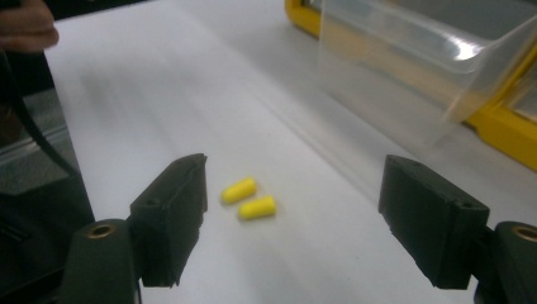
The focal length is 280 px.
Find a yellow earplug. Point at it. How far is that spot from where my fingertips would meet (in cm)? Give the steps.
Where the fingertips would meet: at (289, 167), depth: about 11.2 cm
Yellow earplug: at (243, 189), depth: about 19.1 cm
Ahead = object depth - fingertip depth = 19.1 - 11.2 = 7.9 cm
Right of the fingertips: about -2.6 cm
Down from the fingertips: about 1.9 cm
Straight-line distance = sqrt(ahead^2 + right^2 + down^2) = sqrt(7.9^2 + (-2.6)^2 + 1.9^2) = 8.5 cm
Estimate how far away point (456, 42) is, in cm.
13.3
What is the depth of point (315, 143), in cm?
23.0
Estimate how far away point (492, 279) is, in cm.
6.0
